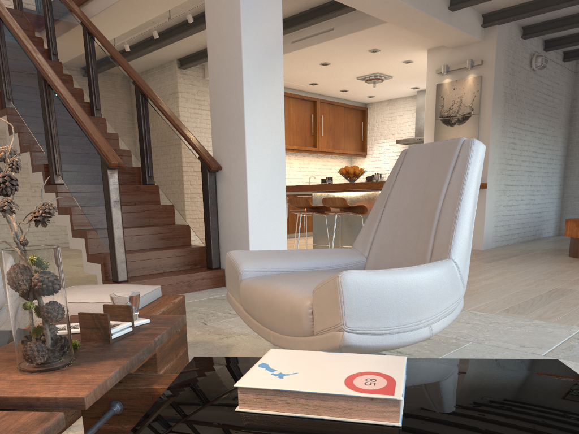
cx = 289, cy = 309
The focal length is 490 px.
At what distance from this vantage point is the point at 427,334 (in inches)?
68.2

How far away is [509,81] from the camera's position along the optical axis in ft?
22.4

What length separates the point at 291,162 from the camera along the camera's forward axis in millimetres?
10238

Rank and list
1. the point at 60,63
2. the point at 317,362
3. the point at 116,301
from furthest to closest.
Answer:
the point at 60,63
the point at 116,301
the point at 317,362

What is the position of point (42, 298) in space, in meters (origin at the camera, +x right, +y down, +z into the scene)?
(-0.54, -0.02, 1.07)

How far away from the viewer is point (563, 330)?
9.13 feet

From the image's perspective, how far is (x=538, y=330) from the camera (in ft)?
9.21

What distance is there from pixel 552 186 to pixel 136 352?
9200 mm

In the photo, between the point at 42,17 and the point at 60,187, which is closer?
the point at 60,187

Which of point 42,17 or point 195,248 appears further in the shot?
point 42,17

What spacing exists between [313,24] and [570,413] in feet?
21.2

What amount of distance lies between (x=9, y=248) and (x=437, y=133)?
7059 millimetres

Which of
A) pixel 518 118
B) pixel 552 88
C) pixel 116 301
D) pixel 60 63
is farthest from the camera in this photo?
pixel 552 88

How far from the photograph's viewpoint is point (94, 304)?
182 cm

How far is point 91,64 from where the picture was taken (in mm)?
5336

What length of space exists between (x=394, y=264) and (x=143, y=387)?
139cm

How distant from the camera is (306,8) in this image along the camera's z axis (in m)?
6.06

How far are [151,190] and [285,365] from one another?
13.9 ft

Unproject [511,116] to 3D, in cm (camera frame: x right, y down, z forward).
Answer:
(318, -275, 705)

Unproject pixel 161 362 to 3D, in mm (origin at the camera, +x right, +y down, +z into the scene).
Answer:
(-482, 203, 1863)

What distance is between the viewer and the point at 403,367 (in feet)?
3.46

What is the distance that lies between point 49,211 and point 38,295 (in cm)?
25

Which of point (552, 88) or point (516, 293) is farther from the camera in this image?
point (552, 88)
